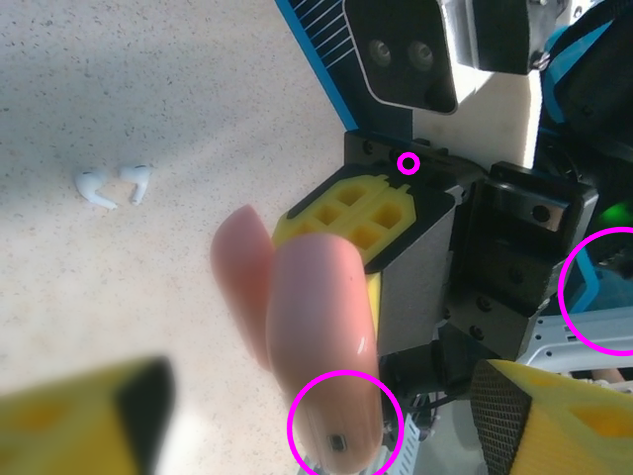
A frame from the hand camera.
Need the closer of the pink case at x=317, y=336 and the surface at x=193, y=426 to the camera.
The pink case at x=317, y=336.

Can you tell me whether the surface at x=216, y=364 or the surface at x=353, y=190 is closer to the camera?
The surface at x=353, y=190.

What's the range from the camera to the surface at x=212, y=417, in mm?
Around 293 mm.

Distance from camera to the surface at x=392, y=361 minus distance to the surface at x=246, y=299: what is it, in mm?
Around 401 mm.

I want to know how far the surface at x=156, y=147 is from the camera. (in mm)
Around 336 mm.

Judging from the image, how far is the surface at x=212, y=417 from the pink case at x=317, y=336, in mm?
Around 273 mm.

